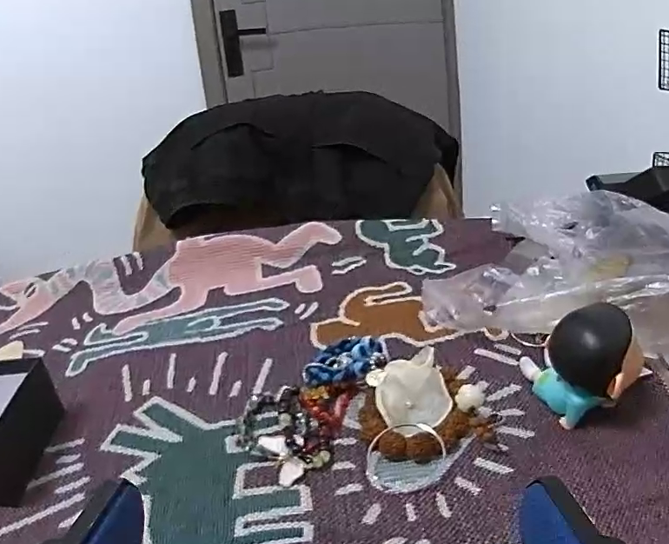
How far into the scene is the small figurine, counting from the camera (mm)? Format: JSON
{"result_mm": 310}

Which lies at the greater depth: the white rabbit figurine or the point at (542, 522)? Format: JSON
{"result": null}

